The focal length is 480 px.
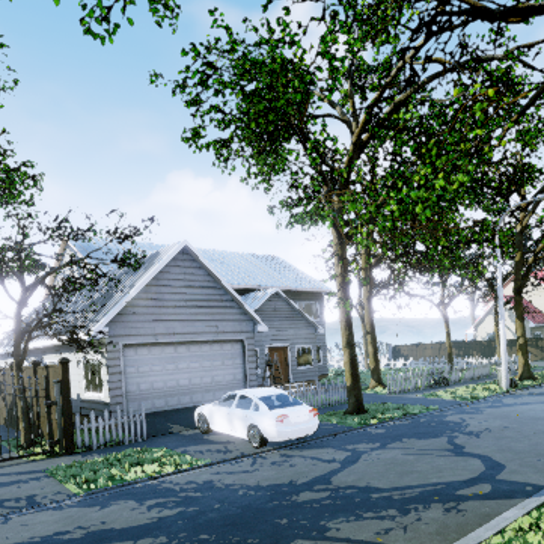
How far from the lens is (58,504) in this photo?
29.4 feet

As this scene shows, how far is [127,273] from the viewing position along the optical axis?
66.8 feet

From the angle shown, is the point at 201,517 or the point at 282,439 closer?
the point at 201,517

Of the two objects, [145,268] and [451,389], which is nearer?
[145,268]

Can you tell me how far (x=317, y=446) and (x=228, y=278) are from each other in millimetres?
18293

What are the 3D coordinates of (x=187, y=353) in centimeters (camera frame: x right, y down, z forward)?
(-313, 315, 1810)

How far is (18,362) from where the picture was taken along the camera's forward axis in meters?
14.8

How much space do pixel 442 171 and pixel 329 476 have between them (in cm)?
620

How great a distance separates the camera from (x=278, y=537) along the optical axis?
6.30 m

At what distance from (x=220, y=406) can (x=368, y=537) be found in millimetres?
8890

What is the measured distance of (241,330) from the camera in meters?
19.6

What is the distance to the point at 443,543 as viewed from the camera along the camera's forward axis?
5.65m

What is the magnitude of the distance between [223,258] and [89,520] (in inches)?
1035

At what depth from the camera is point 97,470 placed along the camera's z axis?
10.9 metres

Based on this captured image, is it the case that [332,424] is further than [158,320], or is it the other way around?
[158,320]

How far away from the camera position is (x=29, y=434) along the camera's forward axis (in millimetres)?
14351

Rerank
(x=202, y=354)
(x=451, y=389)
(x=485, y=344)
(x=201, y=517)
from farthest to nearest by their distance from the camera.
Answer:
(x=485, y=344)
(x=451, y=389)
(x=202, y=354)
(x=201, y=517)

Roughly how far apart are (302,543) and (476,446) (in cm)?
654

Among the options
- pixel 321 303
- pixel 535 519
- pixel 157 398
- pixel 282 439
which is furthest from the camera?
pixel 321 303

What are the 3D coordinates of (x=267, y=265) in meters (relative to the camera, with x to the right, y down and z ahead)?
(-0.23, -0.18, 34.88)

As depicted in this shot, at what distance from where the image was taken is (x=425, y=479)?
27.6 feet

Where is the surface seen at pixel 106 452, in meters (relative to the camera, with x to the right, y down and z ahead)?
(-4.53, 5.01, 12.99)

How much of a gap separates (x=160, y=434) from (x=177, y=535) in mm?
8839
